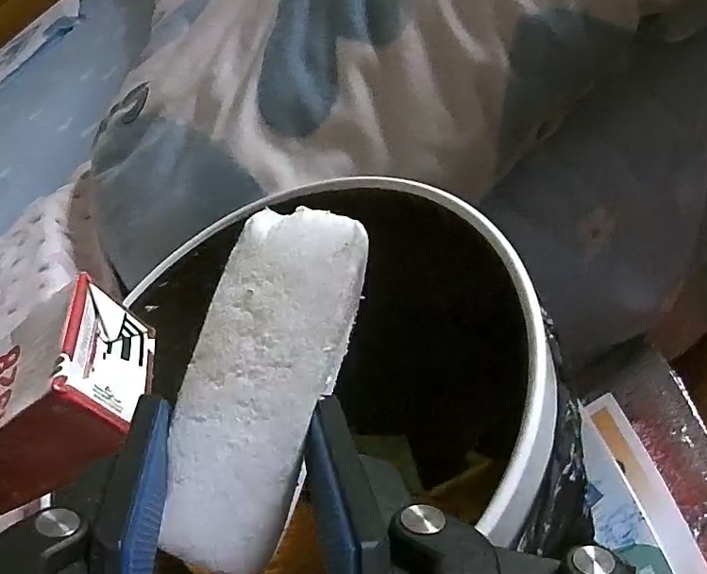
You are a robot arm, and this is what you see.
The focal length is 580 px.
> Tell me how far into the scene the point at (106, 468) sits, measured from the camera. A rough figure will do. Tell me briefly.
Close to 4 inches.
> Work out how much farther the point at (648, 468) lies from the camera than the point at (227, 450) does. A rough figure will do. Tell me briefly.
Estimated 11 inches.
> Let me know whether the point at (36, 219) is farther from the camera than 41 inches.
No.
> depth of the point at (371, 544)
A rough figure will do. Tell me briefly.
Depth: 3 inches.
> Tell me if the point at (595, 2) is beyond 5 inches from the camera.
Yes.
